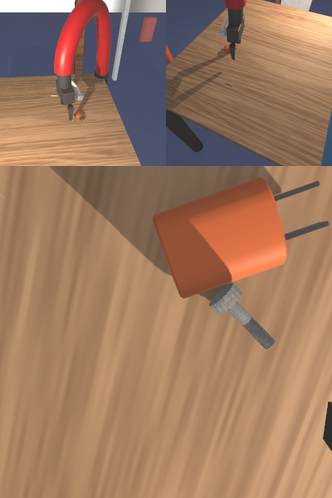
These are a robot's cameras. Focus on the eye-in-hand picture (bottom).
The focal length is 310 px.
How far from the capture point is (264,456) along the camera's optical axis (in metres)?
0.132

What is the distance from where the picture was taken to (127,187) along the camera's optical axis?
104 millimetres

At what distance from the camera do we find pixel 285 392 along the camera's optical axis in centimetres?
12.4

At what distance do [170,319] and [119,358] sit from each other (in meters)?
0.025

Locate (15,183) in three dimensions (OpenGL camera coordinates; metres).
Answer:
(-0.052, 0.051, -0.105)

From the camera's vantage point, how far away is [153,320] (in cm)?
11.7

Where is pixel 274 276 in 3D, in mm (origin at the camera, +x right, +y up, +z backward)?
(41, 21, -111)

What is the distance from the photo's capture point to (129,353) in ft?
0.398

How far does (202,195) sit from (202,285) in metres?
0.036

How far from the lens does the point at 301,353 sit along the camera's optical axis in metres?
0.119

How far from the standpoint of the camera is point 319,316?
0.114 metres

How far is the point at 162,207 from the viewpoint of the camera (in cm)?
10.6

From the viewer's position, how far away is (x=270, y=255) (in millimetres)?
88

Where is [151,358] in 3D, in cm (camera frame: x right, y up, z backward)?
(-0.6, -1.0, -12.2)

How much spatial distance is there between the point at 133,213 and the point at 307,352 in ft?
0.279
